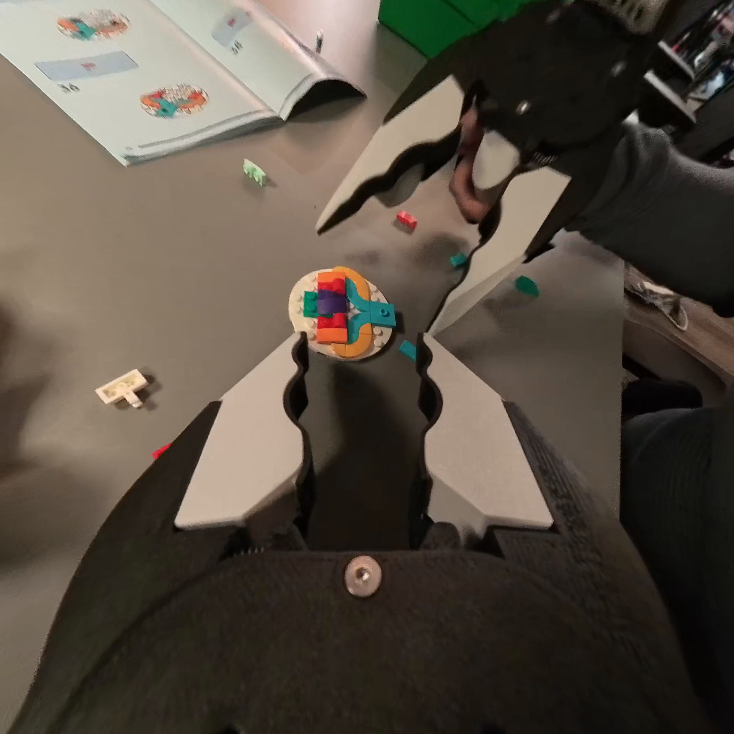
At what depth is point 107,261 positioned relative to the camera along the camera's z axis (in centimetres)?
15.6

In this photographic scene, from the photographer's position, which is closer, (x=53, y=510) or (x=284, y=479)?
(x=284, y=479)

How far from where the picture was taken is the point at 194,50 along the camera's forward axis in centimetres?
23.9

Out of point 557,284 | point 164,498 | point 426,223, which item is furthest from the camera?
point 557,284

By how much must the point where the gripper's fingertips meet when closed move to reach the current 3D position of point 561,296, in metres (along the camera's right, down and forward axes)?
(0.172, -0.047, 0.119)

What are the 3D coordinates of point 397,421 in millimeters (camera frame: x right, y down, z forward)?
(17, 30, 170)

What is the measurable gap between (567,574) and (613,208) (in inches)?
10.64

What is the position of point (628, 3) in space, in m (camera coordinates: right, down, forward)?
(0.107, -0.150, 0.127)

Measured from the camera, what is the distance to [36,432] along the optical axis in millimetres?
119

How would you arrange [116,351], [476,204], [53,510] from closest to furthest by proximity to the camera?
[53,510] → [116,351] → [476,204]

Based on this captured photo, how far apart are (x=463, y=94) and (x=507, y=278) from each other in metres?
0.137

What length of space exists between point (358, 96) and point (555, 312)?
11.01 inches

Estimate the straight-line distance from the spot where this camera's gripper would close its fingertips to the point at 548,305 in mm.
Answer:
190

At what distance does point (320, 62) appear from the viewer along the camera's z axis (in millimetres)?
264

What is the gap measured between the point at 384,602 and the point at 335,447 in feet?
0.354

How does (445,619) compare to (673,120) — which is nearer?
(445,619)

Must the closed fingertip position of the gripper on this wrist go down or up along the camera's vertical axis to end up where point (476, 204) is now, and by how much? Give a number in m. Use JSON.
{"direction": "up", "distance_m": 0.097}

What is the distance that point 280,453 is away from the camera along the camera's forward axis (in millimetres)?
76

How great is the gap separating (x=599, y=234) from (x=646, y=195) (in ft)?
0.113

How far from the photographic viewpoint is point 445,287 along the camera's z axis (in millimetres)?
228

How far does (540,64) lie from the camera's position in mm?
149

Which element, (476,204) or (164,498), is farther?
(476,204)

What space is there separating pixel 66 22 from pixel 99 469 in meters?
0.307

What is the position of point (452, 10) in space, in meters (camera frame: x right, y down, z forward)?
(0.097, -0.405, 0.350)

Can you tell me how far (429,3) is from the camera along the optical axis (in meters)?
0.356

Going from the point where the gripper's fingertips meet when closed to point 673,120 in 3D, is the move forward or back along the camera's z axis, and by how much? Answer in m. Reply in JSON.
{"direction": "forward", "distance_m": 0.499}

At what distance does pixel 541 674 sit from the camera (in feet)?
0.134
